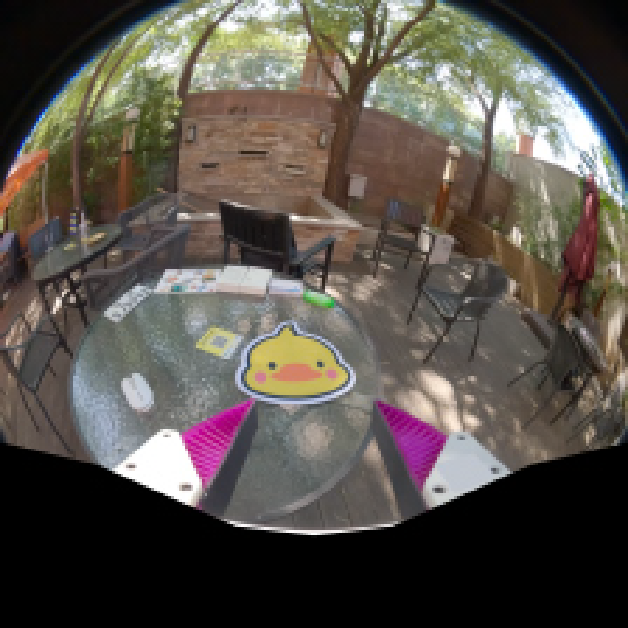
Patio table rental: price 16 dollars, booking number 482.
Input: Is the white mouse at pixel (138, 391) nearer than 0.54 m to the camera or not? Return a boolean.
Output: True
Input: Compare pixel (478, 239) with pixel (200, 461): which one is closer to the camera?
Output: pixel (200, 461)
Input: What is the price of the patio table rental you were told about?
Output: 16 dollars
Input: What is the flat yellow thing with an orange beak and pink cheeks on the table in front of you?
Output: It is a cutout of a cartoon duck's face.
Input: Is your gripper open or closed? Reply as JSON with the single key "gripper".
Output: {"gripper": "open"}
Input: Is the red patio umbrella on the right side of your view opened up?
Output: No, it's folded closed.
